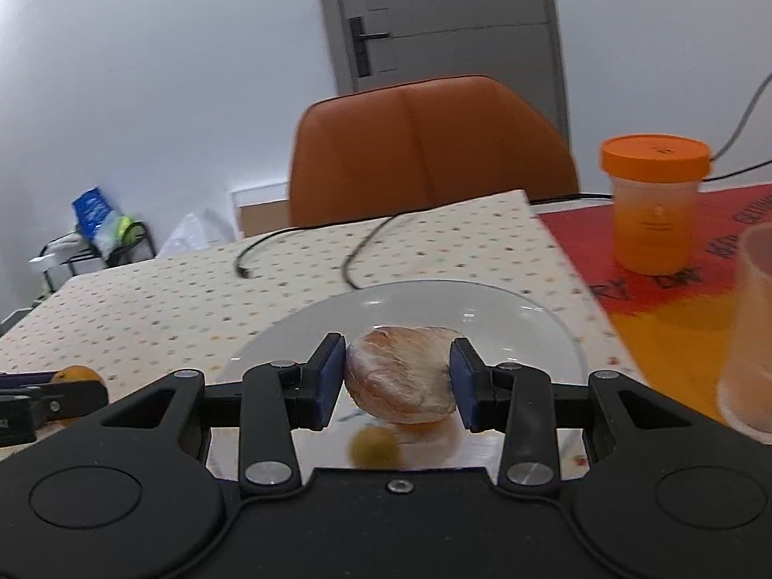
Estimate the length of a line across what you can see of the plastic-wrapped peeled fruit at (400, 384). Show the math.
Physical size ≈ 3.0 cm
Edge pixels: (398, 427), (403, 326)
Size in the image = √((403 - 398)² + (427 - 326)²) = 101 px
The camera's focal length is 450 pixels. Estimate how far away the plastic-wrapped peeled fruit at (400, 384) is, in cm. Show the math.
Distance from the camera = focal length · physical size / size in the image = 450 · 3.0 / 101 = 13.4 cm
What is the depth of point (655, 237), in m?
0.329
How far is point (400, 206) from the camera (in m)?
0.702
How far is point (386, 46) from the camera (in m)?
1.579
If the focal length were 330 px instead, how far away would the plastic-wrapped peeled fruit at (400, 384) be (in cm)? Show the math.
Distance from the camera = focal length · physical size / size in the image = 330 · 3.0 / 101 = 9.8 cm
